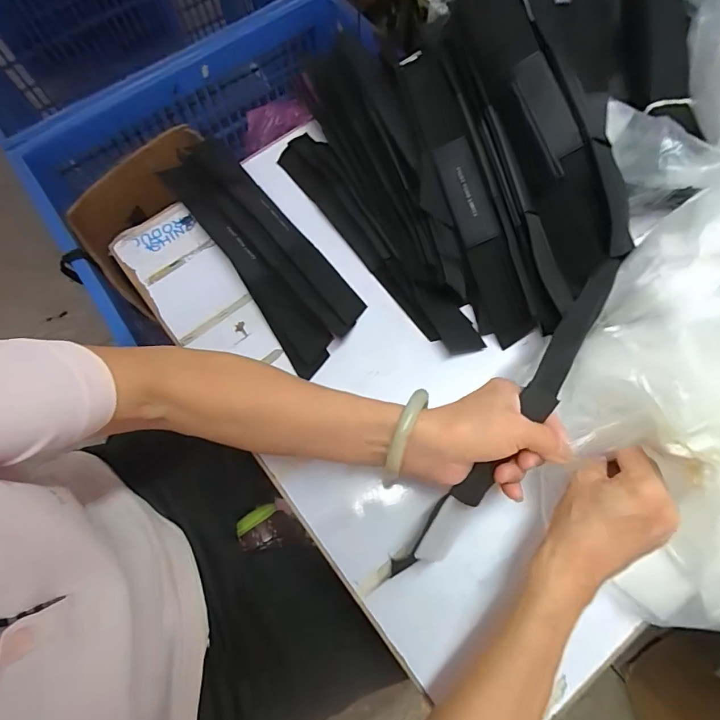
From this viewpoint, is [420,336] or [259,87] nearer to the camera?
[420,336]

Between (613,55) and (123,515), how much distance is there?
0.702m

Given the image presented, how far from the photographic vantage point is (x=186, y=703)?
14.05 inches

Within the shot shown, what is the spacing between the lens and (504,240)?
408mm

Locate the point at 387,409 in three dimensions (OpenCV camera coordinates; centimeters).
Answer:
(2.0, 3.5, 30.9)

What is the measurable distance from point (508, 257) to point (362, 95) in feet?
0.783

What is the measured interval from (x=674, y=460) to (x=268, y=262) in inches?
15.66

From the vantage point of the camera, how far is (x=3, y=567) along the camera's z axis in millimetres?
216

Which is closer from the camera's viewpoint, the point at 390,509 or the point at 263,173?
the point at 390,509

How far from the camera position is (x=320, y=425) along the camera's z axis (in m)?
0.310

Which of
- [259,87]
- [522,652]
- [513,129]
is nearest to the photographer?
[522,652]

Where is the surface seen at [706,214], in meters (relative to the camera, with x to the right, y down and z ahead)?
(0.258, -0.108, 0.322)

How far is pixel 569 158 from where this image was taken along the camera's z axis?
0.403 meters

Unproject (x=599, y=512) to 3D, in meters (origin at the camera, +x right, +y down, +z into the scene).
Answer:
(0.163, 0.104, 0.295)

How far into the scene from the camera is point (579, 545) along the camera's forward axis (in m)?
0.292

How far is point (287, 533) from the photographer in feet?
1.848

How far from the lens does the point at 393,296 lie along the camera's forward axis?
45.1 centimetres

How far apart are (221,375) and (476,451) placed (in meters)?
0.187

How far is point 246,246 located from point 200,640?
37.5 centimetres

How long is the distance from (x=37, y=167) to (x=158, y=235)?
796mm

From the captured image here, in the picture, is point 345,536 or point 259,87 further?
point 259,87

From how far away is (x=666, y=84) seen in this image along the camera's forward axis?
47.7cm

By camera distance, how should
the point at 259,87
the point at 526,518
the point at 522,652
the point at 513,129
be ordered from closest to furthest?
the point at 522,652, the point at 526,518, the point at 513,129, the point at 259,87
